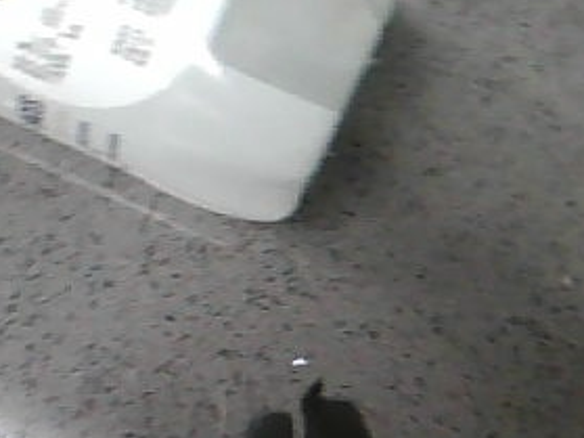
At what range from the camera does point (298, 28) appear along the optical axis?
232 millimetres

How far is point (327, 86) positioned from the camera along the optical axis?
23.3 centimetres

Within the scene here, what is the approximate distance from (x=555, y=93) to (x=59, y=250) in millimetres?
152

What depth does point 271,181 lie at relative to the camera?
0.24 meters

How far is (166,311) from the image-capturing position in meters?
0.29

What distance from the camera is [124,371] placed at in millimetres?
282

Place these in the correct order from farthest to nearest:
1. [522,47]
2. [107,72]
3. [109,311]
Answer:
[522,47] > [109,311] > [107,72]

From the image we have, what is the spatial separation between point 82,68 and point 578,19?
15.8 cm

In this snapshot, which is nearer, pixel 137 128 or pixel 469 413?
pixel 137 128

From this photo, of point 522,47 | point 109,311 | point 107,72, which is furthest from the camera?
point 522,47

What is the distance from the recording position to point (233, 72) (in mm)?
229

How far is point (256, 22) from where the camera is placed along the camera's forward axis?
0.753ft

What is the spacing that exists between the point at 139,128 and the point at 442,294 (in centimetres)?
10.6

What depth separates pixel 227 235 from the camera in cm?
29.1

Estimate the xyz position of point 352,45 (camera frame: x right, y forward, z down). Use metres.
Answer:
(0.014, 0.236, -0.040)

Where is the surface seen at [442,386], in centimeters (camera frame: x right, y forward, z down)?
(4.3, 28.9, 4.7)

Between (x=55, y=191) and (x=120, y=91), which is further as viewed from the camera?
(x=55, y=191)

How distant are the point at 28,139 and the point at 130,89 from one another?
0.232 ft

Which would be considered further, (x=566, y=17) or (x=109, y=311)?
(x=566, y=17)

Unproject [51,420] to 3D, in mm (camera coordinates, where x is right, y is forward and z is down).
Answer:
(-65, 279, 54)

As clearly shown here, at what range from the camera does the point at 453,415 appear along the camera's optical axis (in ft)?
0.94

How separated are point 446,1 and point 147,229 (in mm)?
113
